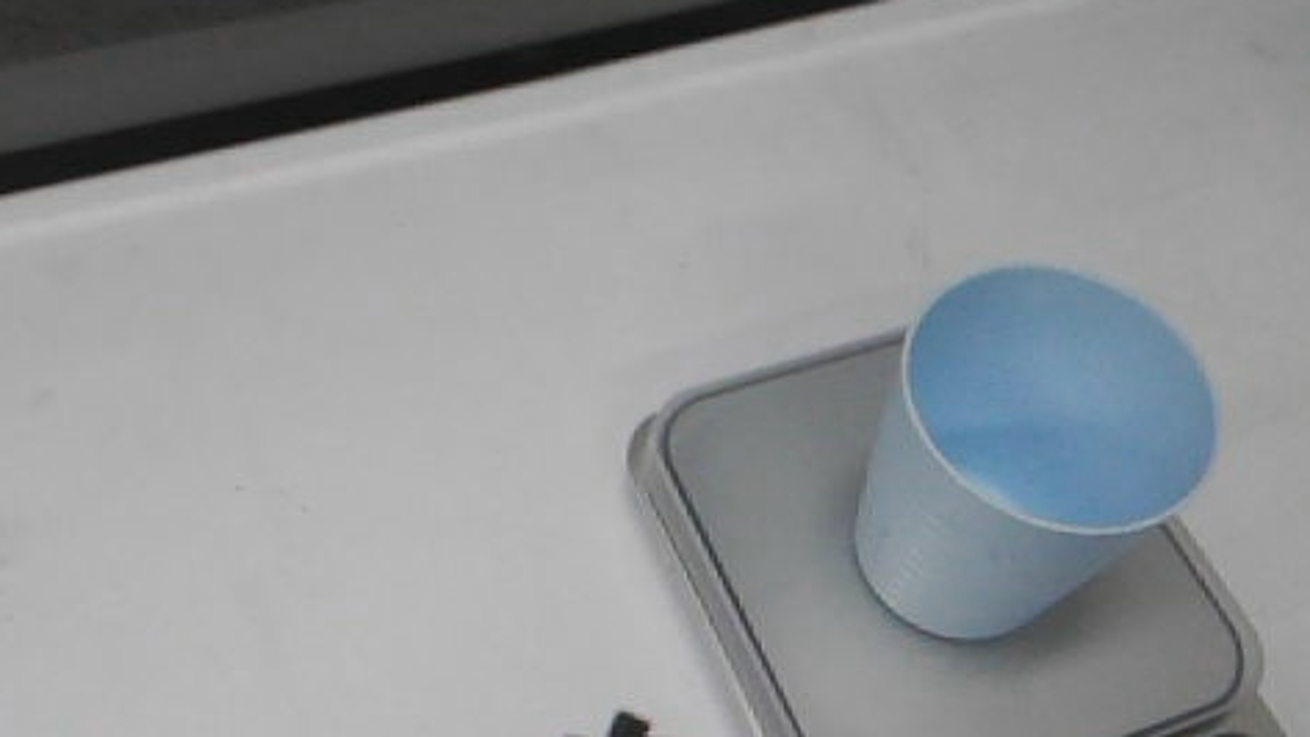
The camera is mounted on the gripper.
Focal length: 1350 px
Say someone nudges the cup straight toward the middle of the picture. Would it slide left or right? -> left
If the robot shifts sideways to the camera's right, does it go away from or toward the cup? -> toward
